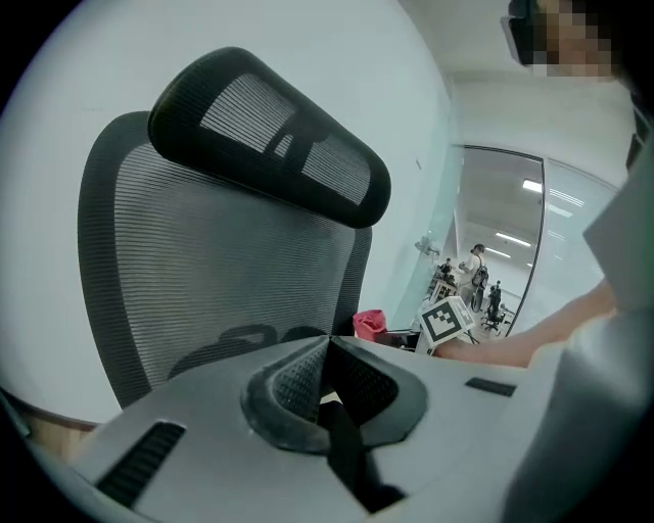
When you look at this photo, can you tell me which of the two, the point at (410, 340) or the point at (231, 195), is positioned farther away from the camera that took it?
point at (410, 340)
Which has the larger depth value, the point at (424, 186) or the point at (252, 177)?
point at (424, 186)
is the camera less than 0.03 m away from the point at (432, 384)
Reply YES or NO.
NO
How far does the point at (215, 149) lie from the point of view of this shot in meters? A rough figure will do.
0.12
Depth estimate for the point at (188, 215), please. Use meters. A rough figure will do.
0.15
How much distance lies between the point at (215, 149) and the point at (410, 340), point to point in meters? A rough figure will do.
0.41
